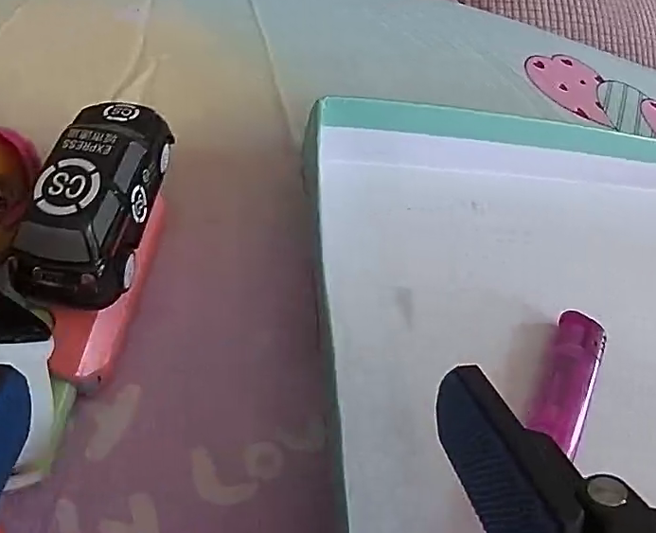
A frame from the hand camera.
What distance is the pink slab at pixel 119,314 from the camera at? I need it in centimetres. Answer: I'd estimate 15.4 cm.
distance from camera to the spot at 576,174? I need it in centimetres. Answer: 24.3 cm or so.
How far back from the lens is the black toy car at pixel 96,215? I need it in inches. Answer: Somewhere near 5.3 in.
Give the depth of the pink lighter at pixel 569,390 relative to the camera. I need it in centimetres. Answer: 17.8 cm from the camera.
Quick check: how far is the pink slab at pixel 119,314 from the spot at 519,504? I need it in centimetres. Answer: The distance is about 11.6 cm.
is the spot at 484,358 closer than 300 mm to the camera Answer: Yep
